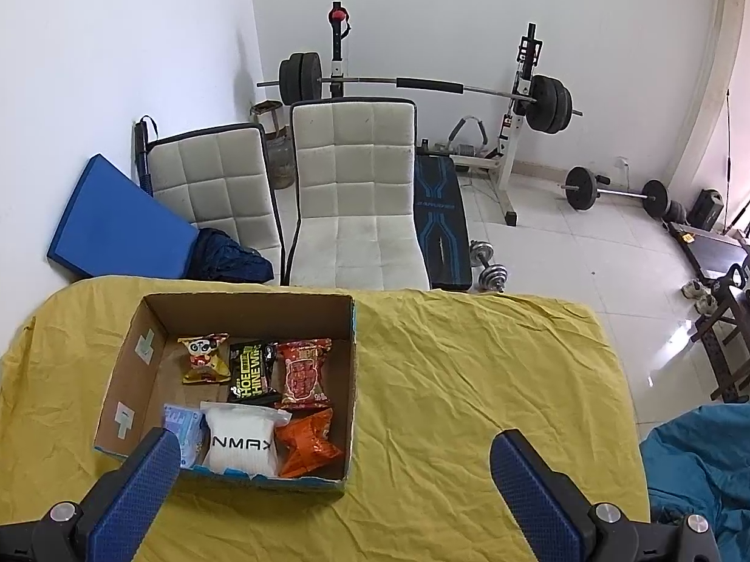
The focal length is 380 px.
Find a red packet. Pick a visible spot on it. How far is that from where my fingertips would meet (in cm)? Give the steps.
Where the fingertips would meet: pixel (335, 427), depth ~ 12.9 cm
Red packet: pixel (303, 374), depth ~ 52.9 cm
Forward = object depth - fingertip depth = 52.9 - 12.9 = 40.0 cm
Right of the fingertips ~ -4.2 cm
Down from the fingertips ~ 3.5 cm
Total distance = sqrt(forward**2 + right**2 + down**2) = sqrt(40.0**2 + (-4.2)**2 + 3.5**2) = 40.4 cm
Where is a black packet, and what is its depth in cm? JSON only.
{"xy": [252, 377], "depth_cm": 54.6}
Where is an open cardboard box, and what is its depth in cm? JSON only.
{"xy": [124, 380], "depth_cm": 48.8}
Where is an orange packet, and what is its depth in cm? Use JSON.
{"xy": [306, 444], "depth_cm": 45.1}
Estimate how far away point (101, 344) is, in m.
0.612
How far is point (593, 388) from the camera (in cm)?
51.1
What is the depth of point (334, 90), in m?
1.627
